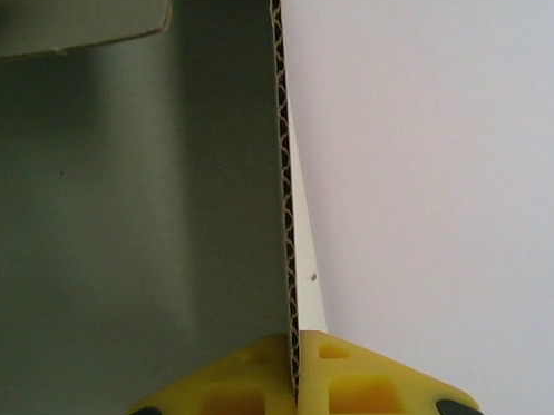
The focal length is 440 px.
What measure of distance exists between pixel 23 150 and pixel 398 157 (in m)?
0.35

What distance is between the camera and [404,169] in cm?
40.8

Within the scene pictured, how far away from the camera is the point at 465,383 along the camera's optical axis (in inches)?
17.24

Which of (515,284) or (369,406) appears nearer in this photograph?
(369,406)

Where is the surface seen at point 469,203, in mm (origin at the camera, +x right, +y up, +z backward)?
(176, 4, -393)

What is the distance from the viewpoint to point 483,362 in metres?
0.42

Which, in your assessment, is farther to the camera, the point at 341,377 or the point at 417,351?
the point at 417,351

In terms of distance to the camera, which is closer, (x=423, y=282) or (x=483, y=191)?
(x=483, y=191)

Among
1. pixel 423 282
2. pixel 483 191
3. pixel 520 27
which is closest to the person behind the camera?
pixel 520 27

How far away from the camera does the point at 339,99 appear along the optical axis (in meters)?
0.41

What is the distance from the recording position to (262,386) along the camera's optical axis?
0.235ft

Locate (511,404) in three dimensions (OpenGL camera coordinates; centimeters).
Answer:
(22.8, -19.2, -42.5)

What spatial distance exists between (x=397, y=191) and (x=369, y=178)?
0.097 feet

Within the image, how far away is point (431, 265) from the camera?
421mm

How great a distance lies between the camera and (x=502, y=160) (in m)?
0.37

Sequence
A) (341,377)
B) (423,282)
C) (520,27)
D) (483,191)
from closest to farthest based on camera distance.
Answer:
(341,377), (520,27), (483,191), (423,282)

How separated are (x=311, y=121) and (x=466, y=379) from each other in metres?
0.30

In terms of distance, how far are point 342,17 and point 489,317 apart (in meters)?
0.32

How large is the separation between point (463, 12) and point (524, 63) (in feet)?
0.22

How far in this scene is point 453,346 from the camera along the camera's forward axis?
1.420 feet

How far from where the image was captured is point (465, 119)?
37.7 centimetres

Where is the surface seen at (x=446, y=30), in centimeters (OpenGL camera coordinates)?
(14.6, 15.3, -36.5)

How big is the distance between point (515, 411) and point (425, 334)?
11.0 centimetres
